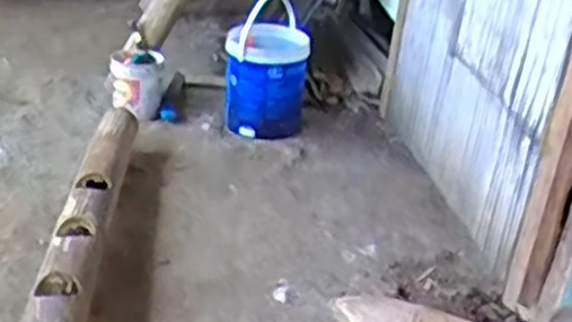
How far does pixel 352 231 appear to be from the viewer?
149.8 cm

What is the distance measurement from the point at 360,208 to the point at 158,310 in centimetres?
47.6

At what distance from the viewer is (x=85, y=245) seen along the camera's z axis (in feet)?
3.907

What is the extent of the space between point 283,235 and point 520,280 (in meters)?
0.383

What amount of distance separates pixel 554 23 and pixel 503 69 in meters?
0.194

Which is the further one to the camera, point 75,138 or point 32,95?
point 32,95

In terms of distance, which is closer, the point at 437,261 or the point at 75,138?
the point at 437,261

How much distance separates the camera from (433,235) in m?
1.506

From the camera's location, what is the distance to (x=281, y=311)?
121.9 centimetres

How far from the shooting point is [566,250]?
1131mm

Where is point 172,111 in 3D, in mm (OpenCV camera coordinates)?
(-254, -111, 1865)

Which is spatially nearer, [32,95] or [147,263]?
[147,263]

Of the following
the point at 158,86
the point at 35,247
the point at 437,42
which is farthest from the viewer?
the point at 158,86

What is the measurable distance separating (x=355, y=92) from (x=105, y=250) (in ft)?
3.268

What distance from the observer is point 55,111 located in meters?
1.908

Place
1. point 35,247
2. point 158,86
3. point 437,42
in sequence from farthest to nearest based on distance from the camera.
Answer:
point 158,86 → point 437,42 → point 35,247

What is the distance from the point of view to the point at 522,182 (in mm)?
1312

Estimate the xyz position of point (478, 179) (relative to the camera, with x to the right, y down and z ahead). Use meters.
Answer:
(0.322, 0.031, 1.430)

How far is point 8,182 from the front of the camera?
1549 mm

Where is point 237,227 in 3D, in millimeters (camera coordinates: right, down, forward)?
(-83, 114, 1439)

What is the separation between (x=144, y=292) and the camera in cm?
125.1

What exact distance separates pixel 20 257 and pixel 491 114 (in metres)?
0.783

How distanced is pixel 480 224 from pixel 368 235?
0.191m
